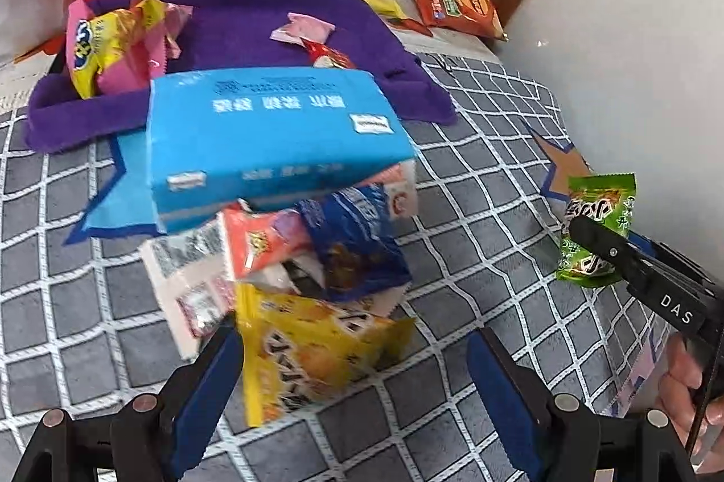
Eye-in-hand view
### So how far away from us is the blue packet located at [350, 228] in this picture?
7.1 in.

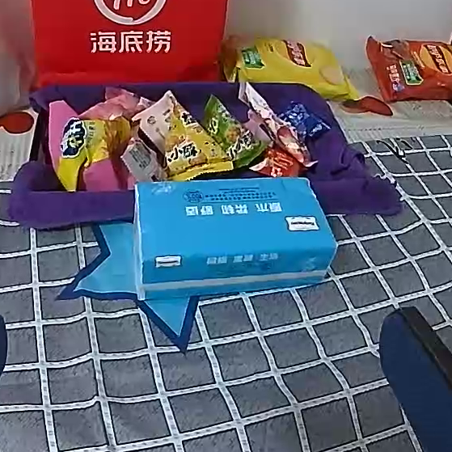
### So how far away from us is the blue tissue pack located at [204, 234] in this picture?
14.8 in.

